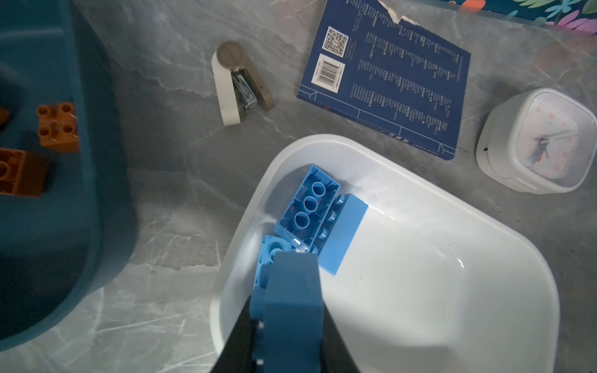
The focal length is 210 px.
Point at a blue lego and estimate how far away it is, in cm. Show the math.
Position in the image: (297, 227)
Opposite edges: (289, 242), (329, 177)
Size in pixels = sqrt((329 - 289)**2 + (242 - 177)**2) = 76 px
Actual size ~ 6.3 cm
Depth = focal length * actual size / size in pixels = 210 * 6.3 / 76 = 17.4 cm
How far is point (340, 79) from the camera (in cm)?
22.3
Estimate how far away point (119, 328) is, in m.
0.172
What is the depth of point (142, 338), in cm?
17.3
